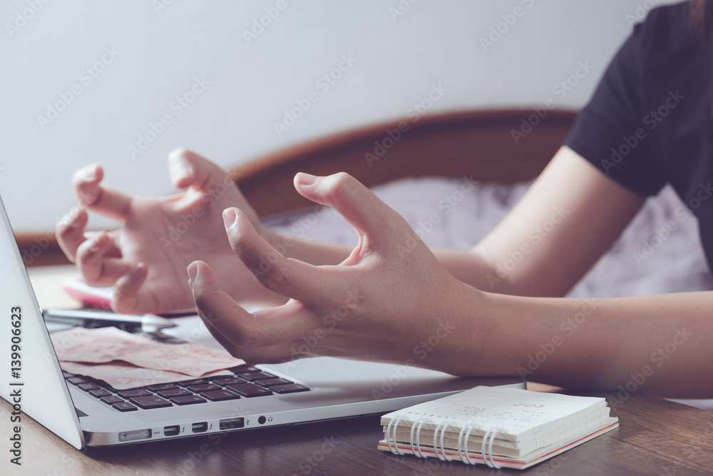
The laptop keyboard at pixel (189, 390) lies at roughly 19.3 inches from the camera.
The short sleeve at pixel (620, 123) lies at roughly 33.8 inches from the camera.
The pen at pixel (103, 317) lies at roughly 26.1 inches from the camera.
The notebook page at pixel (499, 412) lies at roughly 18.0 inches from the camera.
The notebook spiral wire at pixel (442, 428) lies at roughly 17.3 inches from the camera.
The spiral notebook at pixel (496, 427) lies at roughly 17.1 inches from the camera.
